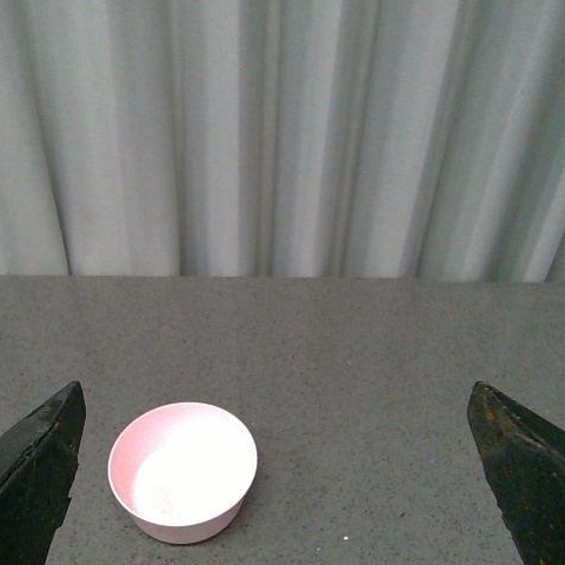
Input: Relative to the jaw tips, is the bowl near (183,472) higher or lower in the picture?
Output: lower
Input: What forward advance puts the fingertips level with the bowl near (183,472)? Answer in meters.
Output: 0.209 meters
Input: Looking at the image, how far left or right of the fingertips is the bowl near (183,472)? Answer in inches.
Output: left: 2.0 inches
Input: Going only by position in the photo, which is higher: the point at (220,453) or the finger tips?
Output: the finger tips
